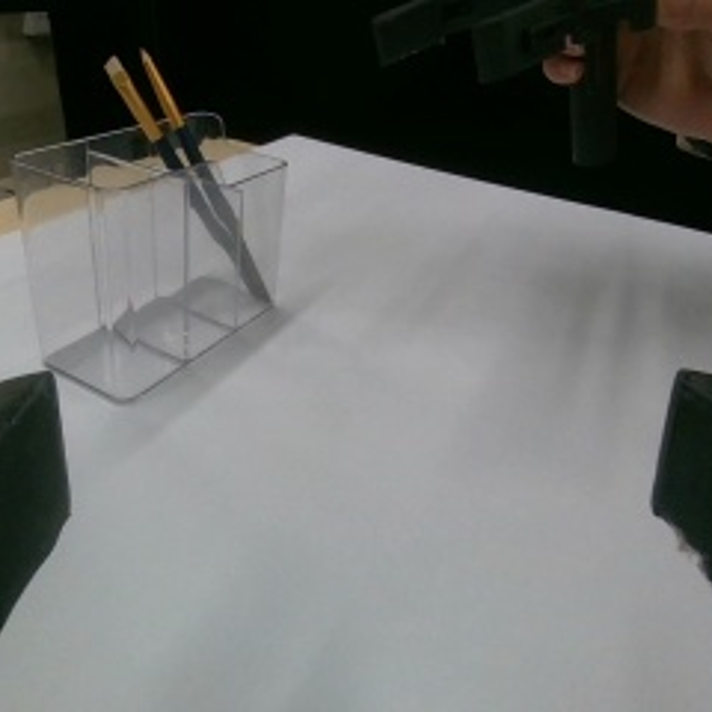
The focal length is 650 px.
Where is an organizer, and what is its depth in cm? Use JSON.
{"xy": [152, 241], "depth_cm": 26.6}
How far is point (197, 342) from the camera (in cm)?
32.2
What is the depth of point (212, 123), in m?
0.352
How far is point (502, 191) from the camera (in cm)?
60.2
